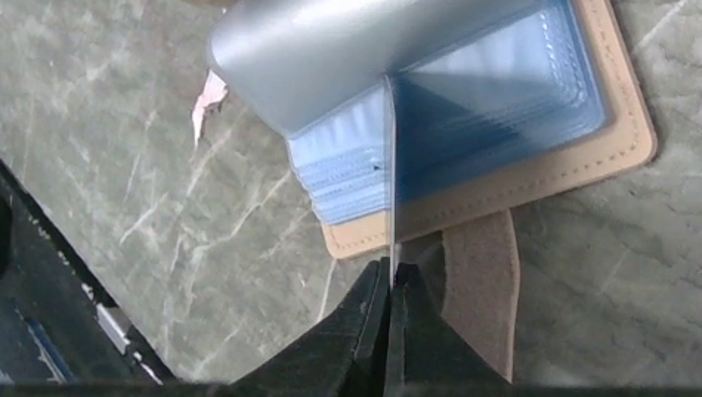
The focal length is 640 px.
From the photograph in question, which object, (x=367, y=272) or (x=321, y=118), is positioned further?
(x=321, y=118)

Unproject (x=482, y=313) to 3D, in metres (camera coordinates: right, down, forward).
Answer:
(0.034, 0.030, 0.162)

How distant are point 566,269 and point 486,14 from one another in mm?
62

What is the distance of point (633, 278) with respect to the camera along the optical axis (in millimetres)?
135

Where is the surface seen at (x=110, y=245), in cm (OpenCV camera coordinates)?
(-11.1, 2.2, 31.1)

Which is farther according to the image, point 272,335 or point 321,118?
point 272,335

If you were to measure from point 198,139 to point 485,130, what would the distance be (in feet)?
0.431

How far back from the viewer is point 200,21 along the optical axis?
0.773 feet

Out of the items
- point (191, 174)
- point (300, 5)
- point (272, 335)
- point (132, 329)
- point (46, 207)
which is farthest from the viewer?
point (46, 207)

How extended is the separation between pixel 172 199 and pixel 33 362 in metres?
0.190

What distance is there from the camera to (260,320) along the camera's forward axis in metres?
0.236

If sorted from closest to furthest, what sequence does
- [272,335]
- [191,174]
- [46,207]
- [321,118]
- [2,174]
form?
1. [321,118]
2. [272,335]
3. [191,174]
4. [46,207]
5. [2,174]

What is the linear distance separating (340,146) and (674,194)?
3.53 inches

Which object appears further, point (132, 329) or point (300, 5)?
point (132, 329)

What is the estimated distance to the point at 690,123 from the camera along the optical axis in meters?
0.123

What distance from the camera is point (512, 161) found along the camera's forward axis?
0.485 feet

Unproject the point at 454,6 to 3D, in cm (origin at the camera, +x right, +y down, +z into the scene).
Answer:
(2.3, -4.3, 14.1)

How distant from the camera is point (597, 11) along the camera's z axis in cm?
13.1

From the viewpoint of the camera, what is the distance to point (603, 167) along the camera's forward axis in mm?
134

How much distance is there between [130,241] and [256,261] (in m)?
0.090

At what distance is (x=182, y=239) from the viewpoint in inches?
10.44

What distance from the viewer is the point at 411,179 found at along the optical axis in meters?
0.167

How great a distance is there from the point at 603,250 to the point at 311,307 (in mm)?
106
